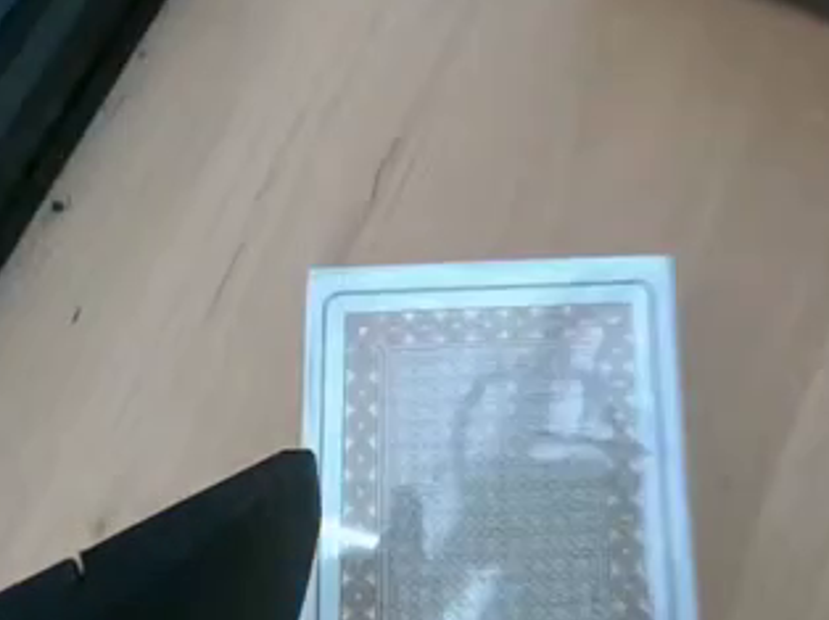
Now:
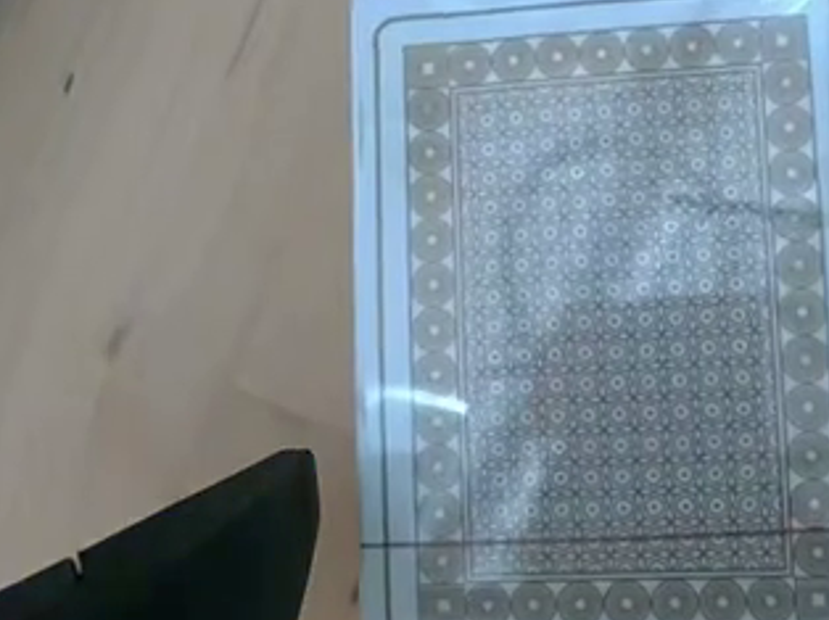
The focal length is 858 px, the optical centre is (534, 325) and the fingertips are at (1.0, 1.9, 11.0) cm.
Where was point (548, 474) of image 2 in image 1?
out of view
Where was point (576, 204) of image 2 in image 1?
[467, 434]
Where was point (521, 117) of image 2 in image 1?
[429, 369]
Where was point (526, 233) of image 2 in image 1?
[430, 455]
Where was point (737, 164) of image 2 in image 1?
[582, 409]
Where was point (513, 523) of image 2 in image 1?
out of view
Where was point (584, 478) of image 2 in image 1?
out of view
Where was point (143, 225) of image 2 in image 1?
[131, 430]
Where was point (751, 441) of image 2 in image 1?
[588, 612]
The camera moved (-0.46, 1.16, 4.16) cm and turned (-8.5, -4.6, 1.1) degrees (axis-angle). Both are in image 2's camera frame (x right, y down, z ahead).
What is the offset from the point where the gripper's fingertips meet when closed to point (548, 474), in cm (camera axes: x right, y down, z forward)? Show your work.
In image 1: out of view, so can't triangulate
Depth by eye ~ 10.2 cm
Right of the camera = (x - centre x) * depth / focal length = (548 - 534) * 10.2 / 858 = 0.2 cm
Down from the camera = (y - centre y) * depth / focal length = (474 - 325) * 10.2 / 858 = 1.8 cm
From the fingertips = (right, down, depth) - fingertips = (0.2, 1.8, 10.2) - (1.0, 1.9, 11.0) = (-0.8, -0.1, -0.8) cm
Would the fingertips close on that exact spot? yes
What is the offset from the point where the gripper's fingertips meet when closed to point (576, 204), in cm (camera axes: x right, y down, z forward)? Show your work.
In image 1: (467, 434)
Lens distortion: small
Corrected for the turn = (467, 434) rotated by (8.5, 4.6, -1.1) degrees = (537, 307)
Disparity in y = 307 - 204 = 103 px
Pixels from centre = 307 - 325 = -18 px
Depth = (focal length * move down - pixels from centre * move ahead) / disparity = (858 * 1.16 - (-18) * 4.16) / 103 = (995.28 - (-74.88)) / 103 = 1070.16 / 103 = 10.4 cm
Right of the camera = (x - centre x) * depth / focal length = (576 - 534) * 10.4 / 858 = 0.5 cm
Down from the camera = (y - centre y) * depth / focal length = (204 - 325) * 10.4 / 858 = -1.5 cm
From the fingertips = (right, down, depth) - fingertips = (0.5, -1.5, 10.4) - (1.0, 1.9, 11.0) = (-0.5, -3.4, -0.6) cm
Would the fingertips close on that exact spot? no
